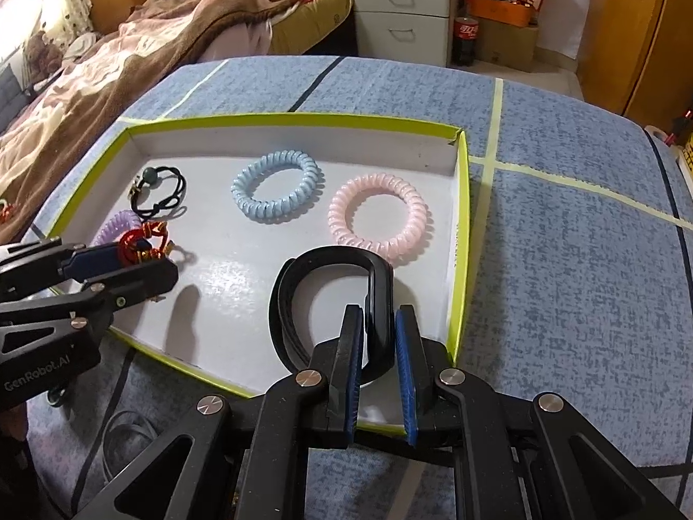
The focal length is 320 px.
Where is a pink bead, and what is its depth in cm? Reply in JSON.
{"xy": [392, 248], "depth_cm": 15.3}
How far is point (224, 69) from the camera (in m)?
0.308
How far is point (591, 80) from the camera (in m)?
0.980
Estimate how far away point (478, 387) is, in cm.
7.0
